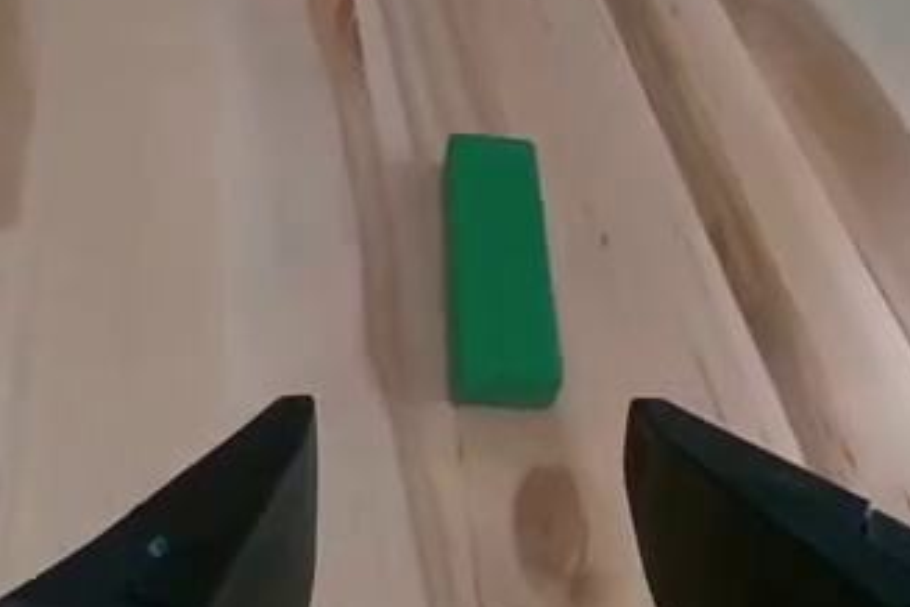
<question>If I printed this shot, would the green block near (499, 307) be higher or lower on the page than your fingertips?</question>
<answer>Higher.</answer>
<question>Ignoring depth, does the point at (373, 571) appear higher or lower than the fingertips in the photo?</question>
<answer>Lower.</answer>
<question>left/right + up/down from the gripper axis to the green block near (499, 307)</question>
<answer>Right by 0.9 centimetres, down by 2.3 centimetres.</answer>
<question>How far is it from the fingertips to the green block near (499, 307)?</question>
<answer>Roughly 10.2 centimetres.</answer>
